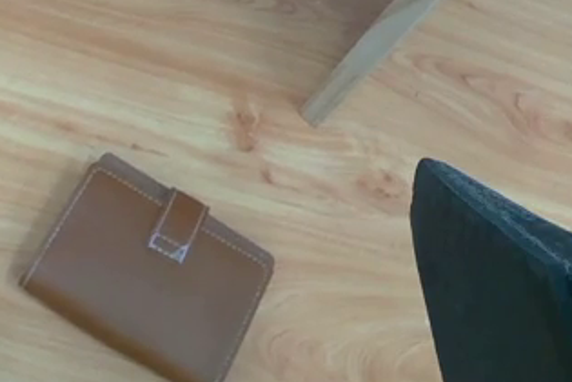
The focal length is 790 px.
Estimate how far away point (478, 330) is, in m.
0.114
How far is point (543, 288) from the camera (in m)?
0.094
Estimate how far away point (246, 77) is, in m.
0.471
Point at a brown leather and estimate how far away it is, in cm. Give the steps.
Pixel: (147, 273)
Edge pixels: (61, 218), (246, 326)
Apparent size = sqrt((246 - 61)^2 + (326 - 218)^2) = 214 px
Physical size ≈ 10.1 cm
Depth = focal length * physical size / apparent size = 790 * 10.1 / 214 = 37.3 cm
